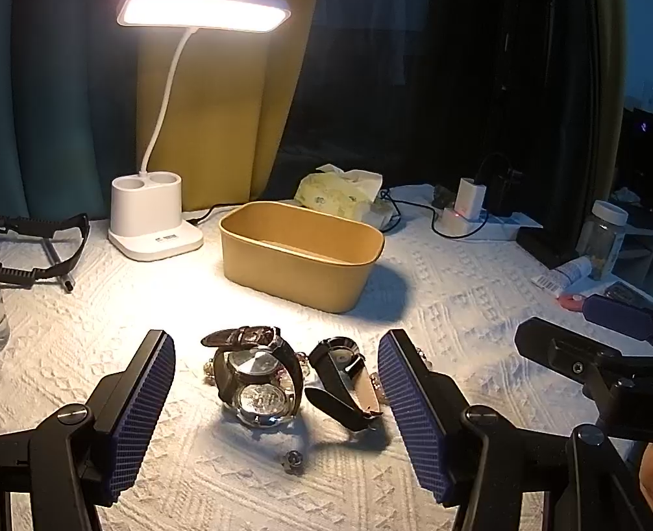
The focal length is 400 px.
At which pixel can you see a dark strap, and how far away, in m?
(259, 381), 0.239 m

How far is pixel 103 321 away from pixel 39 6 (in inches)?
14.13

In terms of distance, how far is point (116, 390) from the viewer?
0.082 m

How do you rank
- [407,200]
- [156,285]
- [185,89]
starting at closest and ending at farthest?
[156,285]
[185,89]
[407,200]

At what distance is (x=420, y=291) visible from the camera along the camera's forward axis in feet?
1.459

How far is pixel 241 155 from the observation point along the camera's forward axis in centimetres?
54.4

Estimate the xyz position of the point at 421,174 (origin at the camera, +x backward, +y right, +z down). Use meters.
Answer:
(-0.947, 0.236, -0.219)

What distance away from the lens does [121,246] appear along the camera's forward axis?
1.332 ft

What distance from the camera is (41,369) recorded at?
0.231m

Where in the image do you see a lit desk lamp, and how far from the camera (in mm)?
(158, 222), 443 mm

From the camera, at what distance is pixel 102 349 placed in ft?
0.886

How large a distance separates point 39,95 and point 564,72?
3.963 ft

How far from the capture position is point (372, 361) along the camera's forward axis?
326mm

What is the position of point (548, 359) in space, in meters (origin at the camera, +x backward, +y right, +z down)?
(-0.153, 0.098, 0.042)

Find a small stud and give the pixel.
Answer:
(293, 460)

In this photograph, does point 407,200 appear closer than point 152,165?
No

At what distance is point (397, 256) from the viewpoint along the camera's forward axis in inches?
20.41

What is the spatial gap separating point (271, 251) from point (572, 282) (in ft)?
1.366

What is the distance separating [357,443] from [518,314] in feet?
0.876

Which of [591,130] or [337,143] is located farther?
[591,130]

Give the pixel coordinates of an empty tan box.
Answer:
(301, 254)
